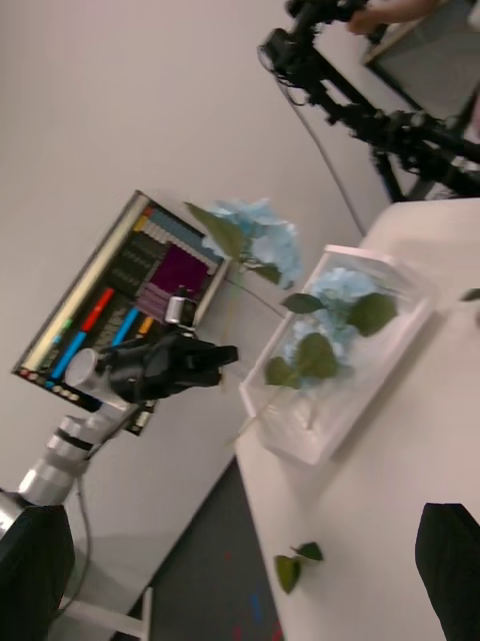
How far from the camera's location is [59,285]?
7.072 ft

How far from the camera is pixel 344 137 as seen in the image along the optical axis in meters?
2.21

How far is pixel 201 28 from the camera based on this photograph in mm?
1978

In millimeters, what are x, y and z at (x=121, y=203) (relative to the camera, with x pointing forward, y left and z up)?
(2120, 614, 638)

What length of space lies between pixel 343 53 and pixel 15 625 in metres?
2.70

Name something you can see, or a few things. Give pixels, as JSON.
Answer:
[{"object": "bloom", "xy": [258, 232]}]

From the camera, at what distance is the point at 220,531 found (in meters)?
2.38

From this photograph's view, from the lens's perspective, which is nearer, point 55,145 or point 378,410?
point 378,410

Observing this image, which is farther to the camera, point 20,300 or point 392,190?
point 20,300

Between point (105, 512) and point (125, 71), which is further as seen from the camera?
point (105, 512)

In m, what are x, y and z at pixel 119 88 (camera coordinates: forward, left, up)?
(1.983, 0.588, 1.187)

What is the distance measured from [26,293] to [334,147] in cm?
189.6

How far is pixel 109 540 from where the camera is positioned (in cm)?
264.5

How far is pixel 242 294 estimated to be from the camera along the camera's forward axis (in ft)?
7.47

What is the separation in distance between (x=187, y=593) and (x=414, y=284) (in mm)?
2504

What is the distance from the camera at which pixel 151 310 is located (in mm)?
2027

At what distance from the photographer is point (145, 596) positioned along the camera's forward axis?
2.75m

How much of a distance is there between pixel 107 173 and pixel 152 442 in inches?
63.81
